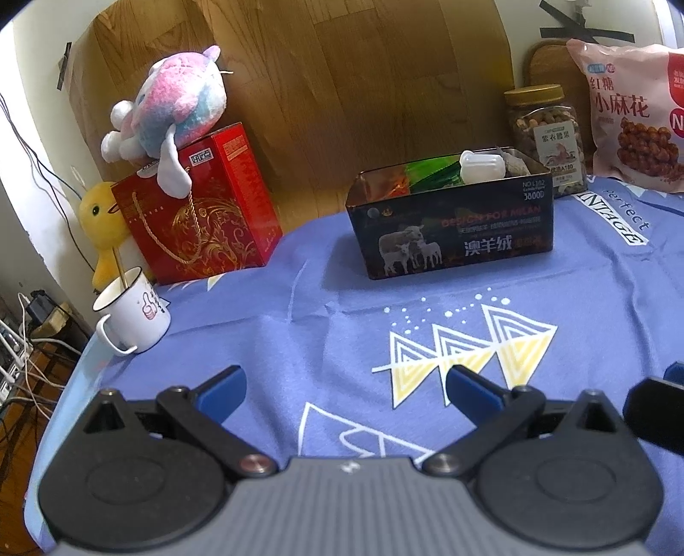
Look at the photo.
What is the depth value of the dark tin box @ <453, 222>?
about 28.2 cm
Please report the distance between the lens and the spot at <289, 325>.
about 30.9 cm
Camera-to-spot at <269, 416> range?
about 22.9 cm
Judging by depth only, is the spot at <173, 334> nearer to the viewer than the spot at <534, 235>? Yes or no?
no
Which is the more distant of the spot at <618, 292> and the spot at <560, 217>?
the spot at <560, 217>
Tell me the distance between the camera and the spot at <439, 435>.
about 18.5 cm
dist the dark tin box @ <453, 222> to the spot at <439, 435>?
about 19.0 cm
